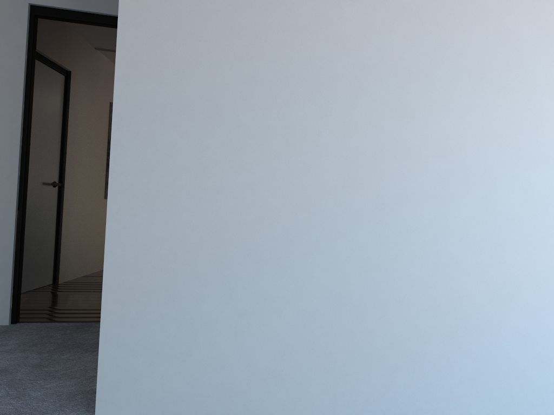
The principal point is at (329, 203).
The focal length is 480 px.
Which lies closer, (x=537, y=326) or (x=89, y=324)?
(x=537, y=326)

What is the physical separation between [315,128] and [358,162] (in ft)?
0.73

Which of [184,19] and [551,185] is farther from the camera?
[551,185]

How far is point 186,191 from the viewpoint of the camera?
6.10 feet

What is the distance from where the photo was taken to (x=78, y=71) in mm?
4849

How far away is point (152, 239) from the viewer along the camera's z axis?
72.7 inches

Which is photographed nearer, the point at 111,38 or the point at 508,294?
the point at 508,294

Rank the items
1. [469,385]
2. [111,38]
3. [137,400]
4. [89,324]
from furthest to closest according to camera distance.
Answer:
[111,38]
[89,324]
[469,385]
[137,400]

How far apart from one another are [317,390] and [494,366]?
2.41 ft

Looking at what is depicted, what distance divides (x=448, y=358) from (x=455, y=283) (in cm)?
31

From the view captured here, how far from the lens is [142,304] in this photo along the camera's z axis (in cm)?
184

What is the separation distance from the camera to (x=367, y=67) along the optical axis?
6.34 feet

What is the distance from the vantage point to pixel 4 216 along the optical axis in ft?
10.0

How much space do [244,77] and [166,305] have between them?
94cm

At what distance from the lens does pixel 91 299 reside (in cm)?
400

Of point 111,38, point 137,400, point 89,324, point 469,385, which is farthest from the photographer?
point 111,38

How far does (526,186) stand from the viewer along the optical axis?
198cm

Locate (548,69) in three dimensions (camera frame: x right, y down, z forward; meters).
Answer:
(0.92, -0.56, 2.00)

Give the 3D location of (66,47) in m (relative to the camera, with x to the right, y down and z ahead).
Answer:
(-2.52, -1.49, 4.57)

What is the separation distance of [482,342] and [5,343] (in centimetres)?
256

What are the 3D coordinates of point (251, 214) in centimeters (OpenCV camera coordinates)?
(-31, 5, 188)

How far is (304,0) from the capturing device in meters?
1.91

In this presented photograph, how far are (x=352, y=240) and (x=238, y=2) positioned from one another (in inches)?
41.3
